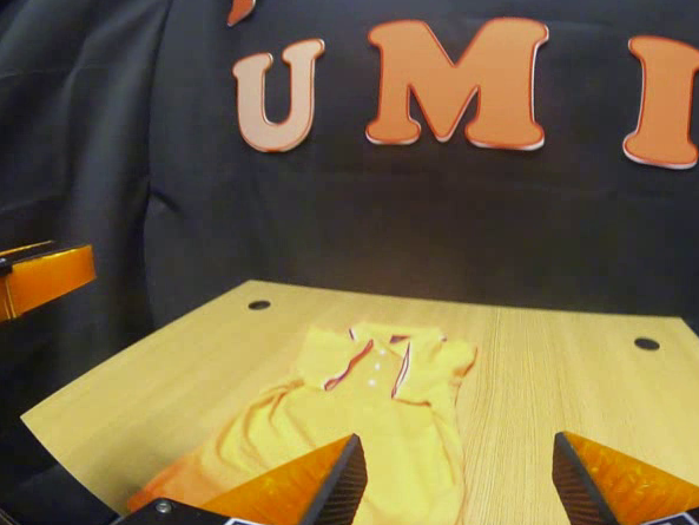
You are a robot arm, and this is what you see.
[request] If you measured straight from the spot at pixel (x=674, y=148) to the shirt at pixel (x=404, y=472) with a ruler, what would you get in meters? A rough figure will do.
[reply] 0.72
[request] What is the depth value of the shirt at pixel (x=404, y=472) in meters? A rough figure will do.
[reply] 0.32
[request] Give me the depth of the spot at pixel (x=212, y=348). Measure in meters. A rough figure will do.
[reply] 0.64
[request] Estimate how far from the lens the spot at pixel (x=534, y=202) is. Measure in meters. A rough figure will do.
[reply] 0.63
[request] Work out how far the spot at pixel (x=468, y=76) is from the camera's viewpoint. Measure in meters. A rough figure will do.
[reply] 0.59
